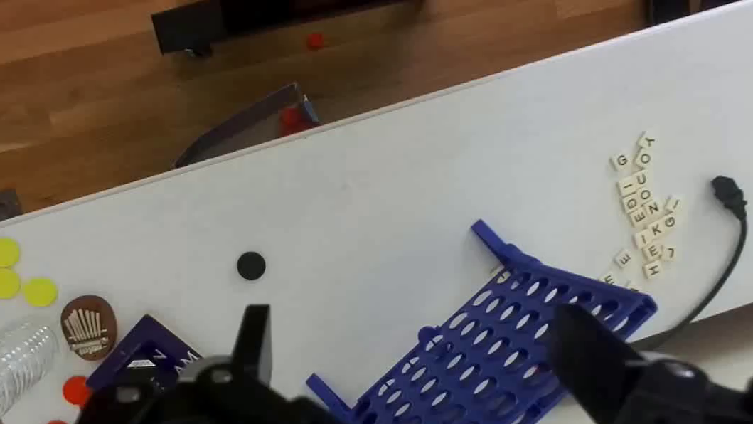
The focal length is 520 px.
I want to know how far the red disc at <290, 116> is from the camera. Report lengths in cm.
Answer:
94.4 cm
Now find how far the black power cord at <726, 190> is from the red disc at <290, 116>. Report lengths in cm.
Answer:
64.8 cm
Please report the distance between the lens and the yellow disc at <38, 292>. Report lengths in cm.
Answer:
56.0 cm
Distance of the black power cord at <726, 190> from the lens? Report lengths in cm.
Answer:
61.6 cm
